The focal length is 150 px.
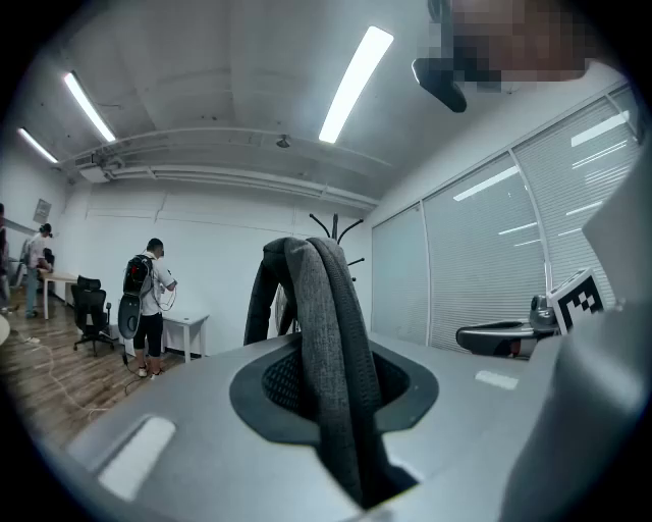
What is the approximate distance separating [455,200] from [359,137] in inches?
60.19

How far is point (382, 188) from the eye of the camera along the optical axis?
2.293 metres

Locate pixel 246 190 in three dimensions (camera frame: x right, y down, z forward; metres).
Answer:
(-1.330, -1.128, 2.241)

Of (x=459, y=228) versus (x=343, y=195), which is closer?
(x=459, y=228)

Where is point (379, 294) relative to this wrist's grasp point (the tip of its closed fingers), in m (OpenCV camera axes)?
(0.775, 0.479, 2.059)

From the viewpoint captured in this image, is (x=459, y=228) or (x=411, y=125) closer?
(x=459, y=228)

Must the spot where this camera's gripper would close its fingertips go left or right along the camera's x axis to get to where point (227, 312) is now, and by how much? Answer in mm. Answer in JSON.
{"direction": "left", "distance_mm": 1419}

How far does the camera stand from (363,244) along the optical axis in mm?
2533

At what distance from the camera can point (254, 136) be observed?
1.816m

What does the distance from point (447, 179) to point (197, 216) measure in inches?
132.13

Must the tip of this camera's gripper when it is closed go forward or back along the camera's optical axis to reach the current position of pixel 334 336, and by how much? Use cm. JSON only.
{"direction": "back", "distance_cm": 3.3}

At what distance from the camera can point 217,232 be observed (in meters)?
2.026

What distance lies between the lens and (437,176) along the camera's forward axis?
1.341 m

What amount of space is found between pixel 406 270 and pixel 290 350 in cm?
192.6

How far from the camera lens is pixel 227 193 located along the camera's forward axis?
213.8cm

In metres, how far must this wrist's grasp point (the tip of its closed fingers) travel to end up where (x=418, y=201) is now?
1.984

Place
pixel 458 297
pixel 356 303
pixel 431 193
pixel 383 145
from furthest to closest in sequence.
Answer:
pixel 383 145 → pixel 431 193 → pixel 458 297 → pixel 356 303

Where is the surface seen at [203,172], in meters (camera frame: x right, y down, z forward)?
(-1.741, -1.209, 1.648)

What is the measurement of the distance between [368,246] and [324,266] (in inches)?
99.51

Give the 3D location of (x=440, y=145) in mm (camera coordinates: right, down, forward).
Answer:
(1283, -1274, 1249)

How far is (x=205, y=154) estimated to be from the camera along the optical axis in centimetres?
184.8

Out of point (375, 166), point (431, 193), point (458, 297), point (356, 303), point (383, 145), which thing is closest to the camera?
point (356, 303)

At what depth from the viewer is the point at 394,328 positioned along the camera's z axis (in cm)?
176.5

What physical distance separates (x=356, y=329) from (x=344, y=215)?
2.787m

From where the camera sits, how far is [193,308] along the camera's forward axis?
1.747 m

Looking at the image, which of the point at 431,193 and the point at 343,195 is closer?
the point at 431,193

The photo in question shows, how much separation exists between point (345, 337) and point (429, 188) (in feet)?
6.512
